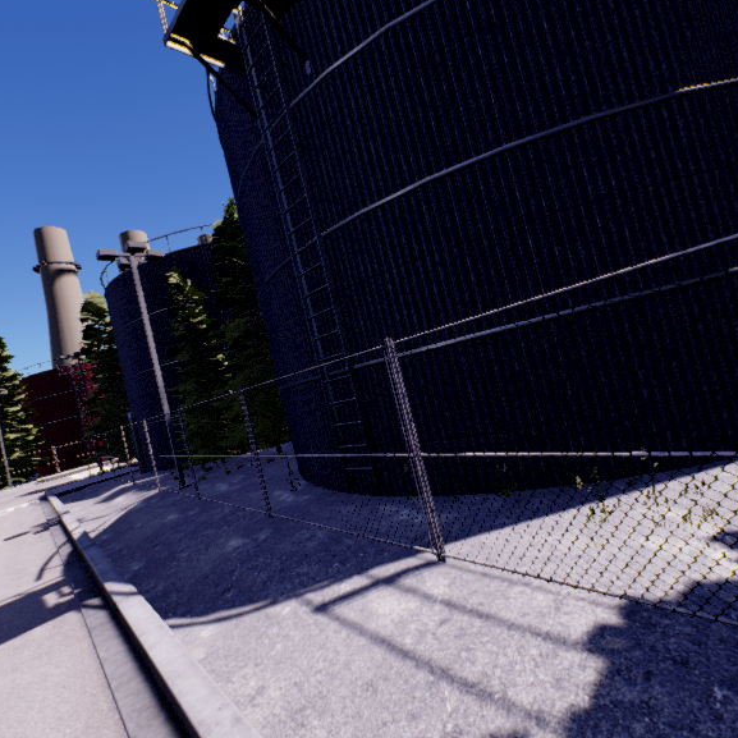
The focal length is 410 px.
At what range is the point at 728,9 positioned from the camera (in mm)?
6958

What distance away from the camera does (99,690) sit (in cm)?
487

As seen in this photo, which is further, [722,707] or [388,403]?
[388,403]

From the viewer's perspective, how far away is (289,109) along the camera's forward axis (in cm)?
889

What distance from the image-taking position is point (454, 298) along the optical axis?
774 centimetres

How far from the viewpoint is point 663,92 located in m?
6.84

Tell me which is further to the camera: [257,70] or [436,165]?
[257,70]

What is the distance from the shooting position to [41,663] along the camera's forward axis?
579 centimetres

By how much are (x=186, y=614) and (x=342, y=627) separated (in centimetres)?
316

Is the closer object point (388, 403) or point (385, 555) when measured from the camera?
point (385, 555)

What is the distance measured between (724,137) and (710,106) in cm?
57

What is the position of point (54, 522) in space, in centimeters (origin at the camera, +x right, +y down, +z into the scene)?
(-1259, 611, 1629)

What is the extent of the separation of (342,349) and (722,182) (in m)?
7.46

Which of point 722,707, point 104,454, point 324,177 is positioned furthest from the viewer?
point 104,454

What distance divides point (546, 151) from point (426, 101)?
243cm

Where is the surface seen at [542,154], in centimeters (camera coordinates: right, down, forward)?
(303, -375, 710)

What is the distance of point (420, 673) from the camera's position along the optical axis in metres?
4.04

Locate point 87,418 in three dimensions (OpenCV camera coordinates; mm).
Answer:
(-33837, 5932, 48713)

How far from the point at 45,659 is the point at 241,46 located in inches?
491

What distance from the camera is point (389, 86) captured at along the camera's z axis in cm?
789

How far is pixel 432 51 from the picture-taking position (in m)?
7.52

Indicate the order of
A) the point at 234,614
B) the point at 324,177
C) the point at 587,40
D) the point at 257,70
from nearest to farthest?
the point at 234,614
the point at 587,40
the point at 324,177
the point at 257,70

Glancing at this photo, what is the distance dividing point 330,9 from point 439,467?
970 centimetres
